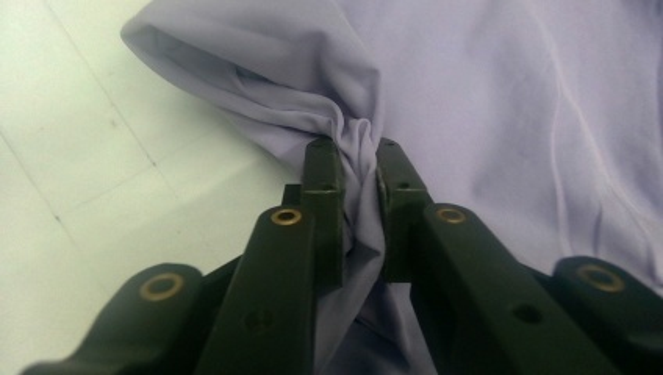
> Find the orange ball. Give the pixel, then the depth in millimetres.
no orange ball in view
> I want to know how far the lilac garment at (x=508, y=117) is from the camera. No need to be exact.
109 millimetres
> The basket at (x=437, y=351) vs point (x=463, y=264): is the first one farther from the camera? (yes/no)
can't see any basket
